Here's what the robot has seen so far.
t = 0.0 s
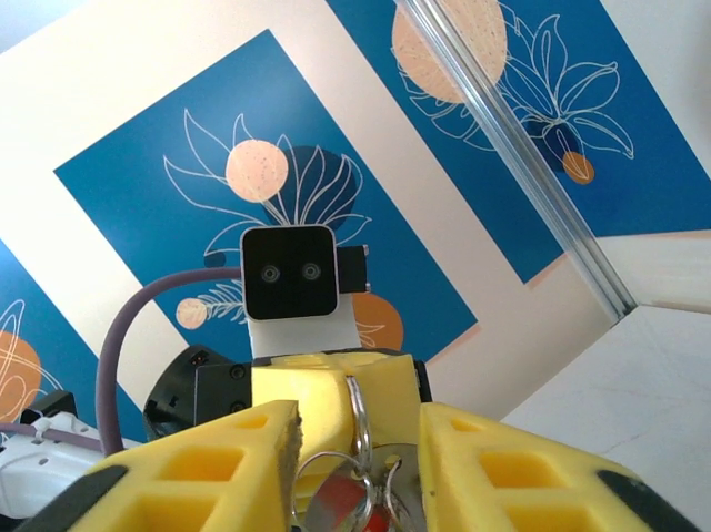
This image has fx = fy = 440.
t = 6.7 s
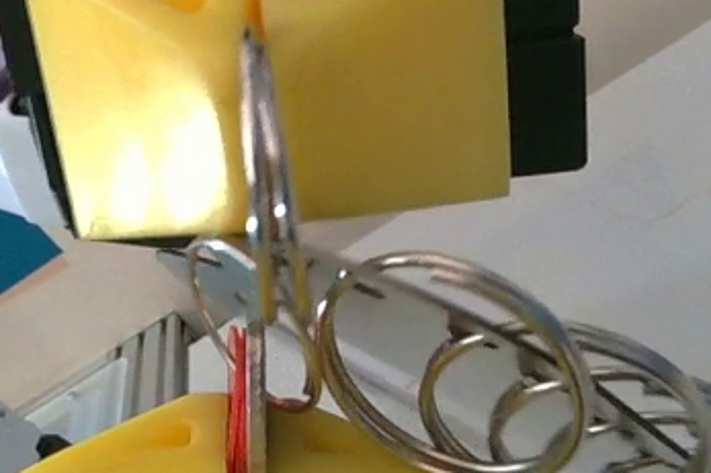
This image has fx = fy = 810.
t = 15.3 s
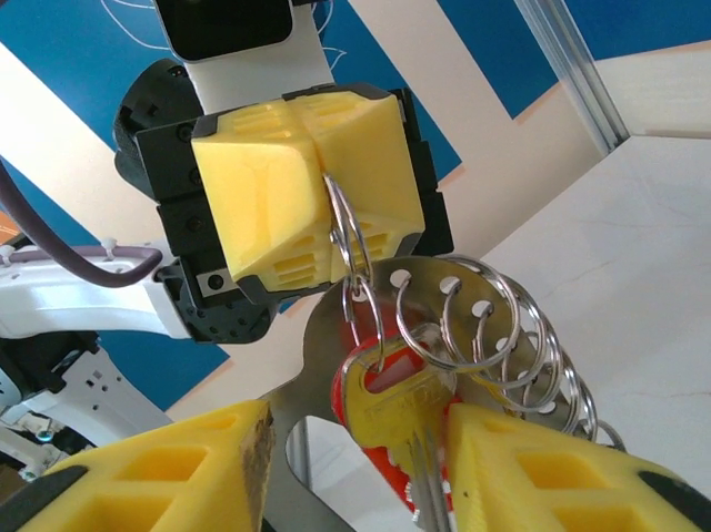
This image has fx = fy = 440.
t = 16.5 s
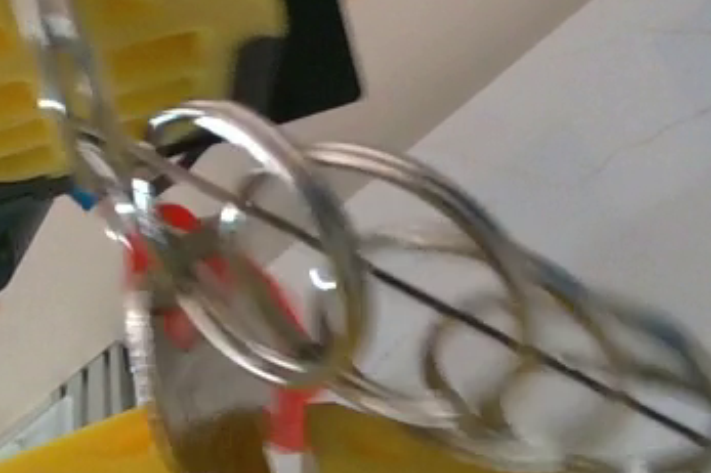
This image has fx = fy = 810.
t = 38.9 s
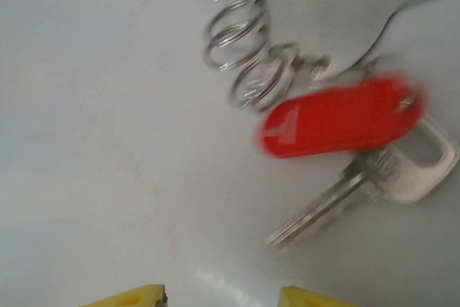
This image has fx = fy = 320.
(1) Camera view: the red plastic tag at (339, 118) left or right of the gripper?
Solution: right
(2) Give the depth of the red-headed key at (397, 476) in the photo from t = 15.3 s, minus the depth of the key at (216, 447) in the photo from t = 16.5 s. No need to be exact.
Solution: 1 inch
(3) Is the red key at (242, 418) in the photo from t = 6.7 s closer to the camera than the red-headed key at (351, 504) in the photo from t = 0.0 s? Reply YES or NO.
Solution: YES
